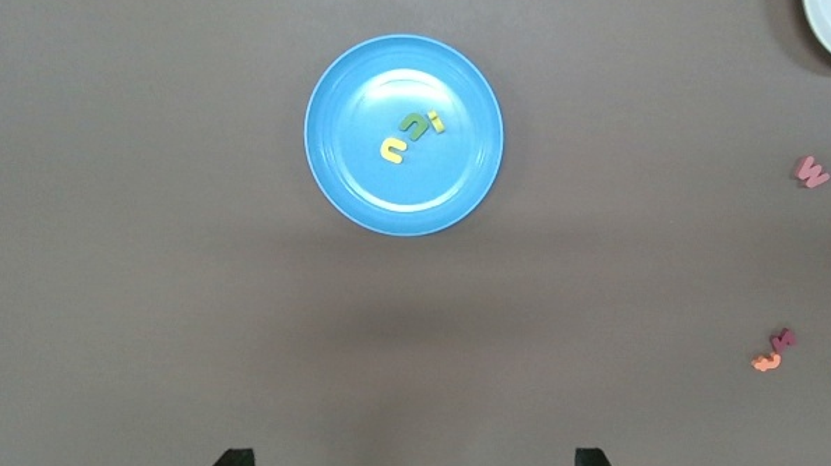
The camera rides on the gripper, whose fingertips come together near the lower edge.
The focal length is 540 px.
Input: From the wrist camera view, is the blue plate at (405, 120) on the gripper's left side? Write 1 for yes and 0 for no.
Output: 1
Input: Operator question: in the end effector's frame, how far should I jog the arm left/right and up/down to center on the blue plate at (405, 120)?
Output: left: 3.7cm, up: 16.5cm
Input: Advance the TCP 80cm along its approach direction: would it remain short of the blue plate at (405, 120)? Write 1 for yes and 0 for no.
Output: 0
